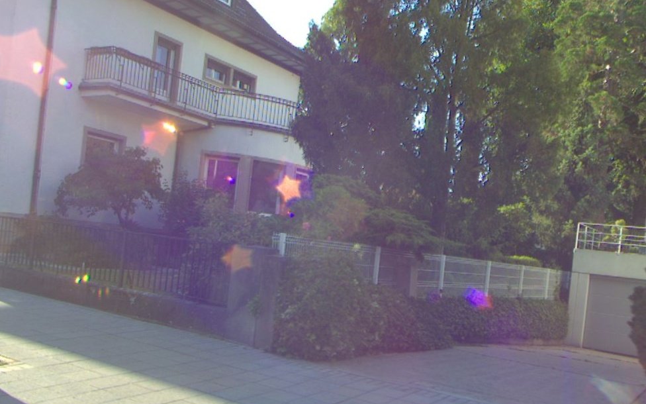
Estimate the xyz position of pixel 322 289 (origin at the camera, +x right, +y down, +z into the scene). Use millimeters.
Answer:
(0, 933, 7152)

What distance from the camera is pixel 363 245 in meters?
9.90

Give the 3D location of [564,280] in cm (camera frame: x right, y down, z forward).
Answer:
(759, 236, 2008)

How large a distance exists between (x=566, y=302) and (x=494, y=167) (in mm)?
7652

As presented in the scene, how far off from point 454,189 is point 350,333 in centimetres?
700

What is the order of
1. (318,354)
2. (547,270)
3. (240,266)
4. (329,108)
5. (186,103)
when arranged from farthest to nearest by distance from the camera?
(186,103)
(547,270)
(329,108)
(240,266)
(318,354)

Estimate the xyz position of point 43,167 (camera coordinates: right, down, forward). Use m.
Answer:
(-7.16, -0.84, 17.21)

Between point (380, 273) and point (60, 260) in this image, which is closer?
point (380, 273)

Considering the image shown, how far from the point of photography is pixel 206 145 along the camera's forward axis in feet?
67.7

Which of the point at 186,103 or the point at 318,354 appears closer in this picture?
the point at 318,354

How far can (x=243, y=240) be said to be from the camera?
816cm

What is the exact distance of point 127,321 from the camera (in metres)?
8.54

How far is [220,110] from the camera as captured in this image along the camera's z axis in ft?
73.5

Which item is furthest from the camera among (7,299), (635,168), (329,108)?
(635,168)

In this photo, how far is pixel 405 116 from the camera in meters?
13.0

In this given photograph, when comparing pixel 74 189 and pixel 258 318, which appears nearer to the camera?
pixel 258 318

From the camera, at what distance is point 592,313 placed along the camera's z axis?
62.6 feet

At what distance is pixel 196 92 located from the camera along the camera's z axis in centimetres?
2149

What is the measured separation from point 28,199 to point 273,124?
10045 mm

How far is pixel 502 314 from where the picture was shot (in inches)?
540

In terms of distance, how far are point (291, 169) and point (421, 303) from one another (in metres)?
11.4

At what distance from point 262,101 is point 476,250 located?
8.00 metres

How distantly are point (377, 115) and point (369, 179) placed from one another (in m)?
1.28
